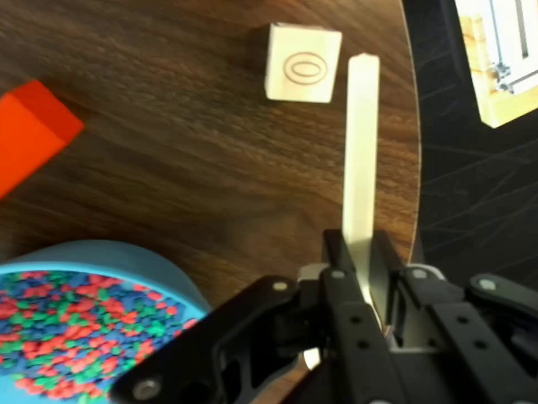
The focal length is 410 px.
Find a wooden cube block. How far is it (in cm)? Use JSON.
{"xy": [304, 46], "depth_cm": 17.8}
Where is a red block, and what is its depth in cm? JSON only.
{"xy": [27, 125], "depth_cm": 17.6}
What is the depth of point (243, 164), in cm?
23.0
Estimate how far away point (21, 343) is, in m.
0.243
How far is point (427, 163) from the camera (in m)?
1.384
